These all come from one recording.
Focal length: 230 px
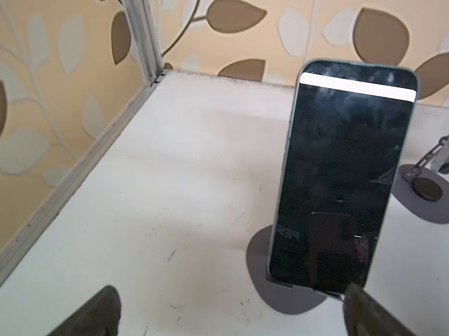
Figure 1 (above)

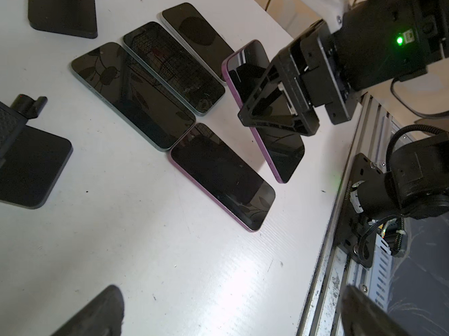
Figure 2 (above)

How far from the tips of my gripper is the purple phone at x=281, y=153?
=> 19.3 cm
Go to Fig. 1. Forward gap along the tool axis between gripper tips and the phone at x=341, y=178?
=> 6.7 cm
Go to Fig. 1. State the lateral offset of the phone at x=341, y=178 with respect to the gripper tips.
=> right 7.2 cm
